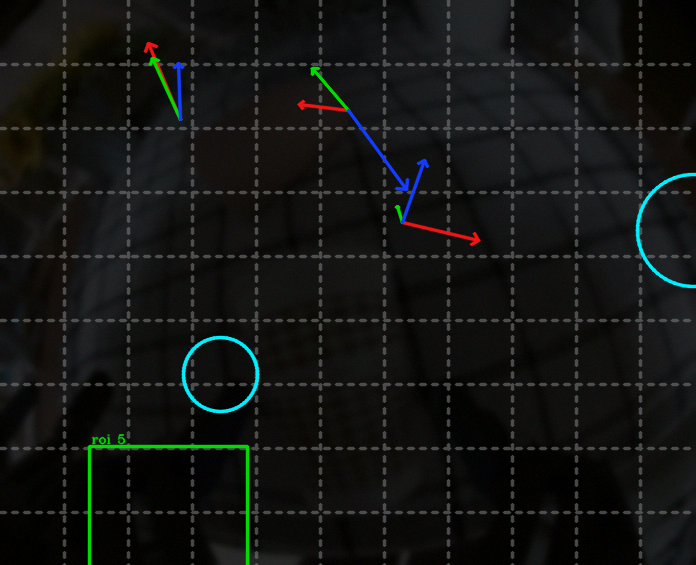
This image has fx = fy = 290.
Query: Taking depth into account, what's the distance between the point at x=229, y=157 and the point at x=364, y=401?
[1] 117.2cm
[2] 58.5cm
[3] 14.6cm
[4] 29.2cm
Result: [3]
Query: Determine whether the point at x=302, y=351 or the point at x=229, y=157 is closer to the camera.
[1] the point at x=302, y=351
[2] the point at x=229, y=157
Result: [1]
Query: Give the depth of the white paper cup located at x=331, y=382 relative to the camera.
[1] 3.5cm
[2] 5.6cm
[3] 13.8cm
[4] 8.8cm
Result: [4]
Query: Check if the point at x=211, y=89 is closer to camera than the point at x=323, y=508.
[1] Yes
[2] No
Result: [2]
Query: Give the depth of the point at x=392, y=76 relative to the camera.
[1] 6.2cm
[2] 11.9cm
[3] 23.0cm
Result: [3]
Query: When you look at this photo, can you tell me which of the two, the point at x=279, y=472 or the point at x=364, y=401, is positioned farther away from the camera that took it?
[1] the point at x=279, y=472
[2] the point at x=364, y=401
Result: [1]
